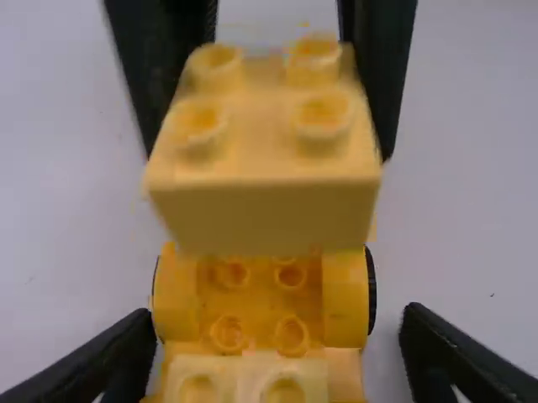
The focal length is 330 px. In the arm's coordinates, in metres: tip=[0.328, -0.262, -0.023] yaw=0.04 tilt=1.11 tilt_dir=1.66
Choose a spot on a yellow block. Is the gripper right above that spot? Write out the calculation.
Yellow block: at (264, 165)
Going straight down, the gripper lands at: (277, 323)
Gap right in the picture ≈ 0.005 m, after correcting for the viewing angle (in raw pixels, the point is left of the landing spot)
Gap up in the picture ≈ 0.002 m
Picture right, in the arm's axes = (cos(yaw), sin(yaw)) = (cos(0.04), sin(0.04)) = (0.999, 0.040)
Picture up, in the arm's axes = (-sin(yaw), cos(yaw)) = (-0.040, 0.999)
Move = gap right × picture right + gap up × picture up = 0.005 × (0.999, 0.040) + 0.002 × (-0.040, 0.999) = (0.005, 0.002) m
Goal = tip + move = (0.328, -0.262) + (0.005, 0.002) = (0.333, -0.260) m
Distance to move = √(0.005² + 0.002²) = 0.005 m
Lined up (within 0.02 m)? 0.005 < 0.02, so yes
